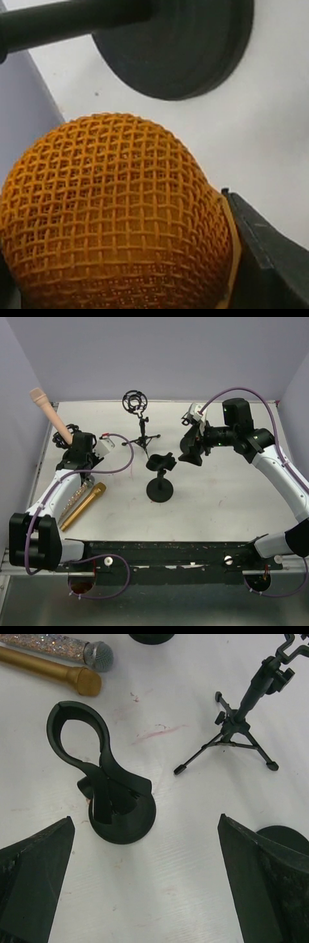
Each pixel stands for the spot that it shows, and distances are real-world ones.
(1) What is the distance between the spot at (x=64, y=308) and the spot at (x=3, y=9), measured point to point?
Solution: 37.6 cm
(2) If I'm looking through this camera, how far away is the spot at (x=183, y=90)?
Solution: 27.7 cm
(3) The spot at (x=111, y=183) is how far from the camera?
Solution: 10.1 cm
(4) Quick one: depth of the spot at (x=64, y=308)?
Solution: 9.9 cm
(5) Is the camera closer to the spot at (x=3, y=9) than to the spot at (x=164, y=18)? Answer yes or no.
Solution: No
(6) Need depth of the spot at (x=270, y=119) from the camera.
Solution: 25.9 cm
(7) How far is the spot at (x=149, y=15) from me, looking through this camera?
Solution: 26.7 cm
